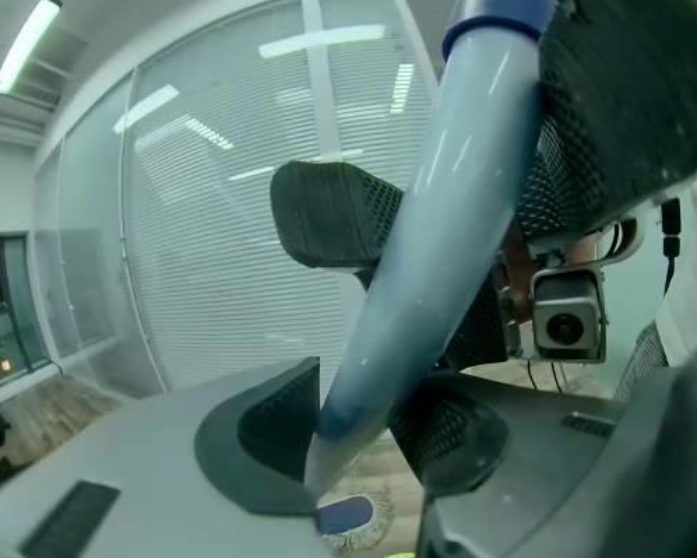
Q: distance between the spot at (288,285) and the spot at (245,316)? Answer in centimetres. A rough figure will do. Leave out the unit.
26
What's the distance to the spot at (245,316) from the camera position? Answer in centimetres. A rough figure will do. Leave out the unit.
89
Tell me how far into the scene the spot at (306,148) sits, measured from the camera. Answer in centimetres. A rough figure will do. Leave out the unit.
73
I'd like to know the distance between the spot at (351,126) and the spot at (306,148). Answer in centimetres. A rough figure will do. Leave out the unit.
20
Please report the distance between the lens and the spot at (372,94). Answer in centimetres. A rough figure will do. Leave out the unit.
67
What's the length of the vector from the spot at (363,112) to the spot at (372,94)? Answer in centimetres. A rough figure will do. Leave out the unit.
10
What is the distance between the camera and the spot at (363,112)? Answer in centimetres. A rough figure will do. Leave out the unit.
69
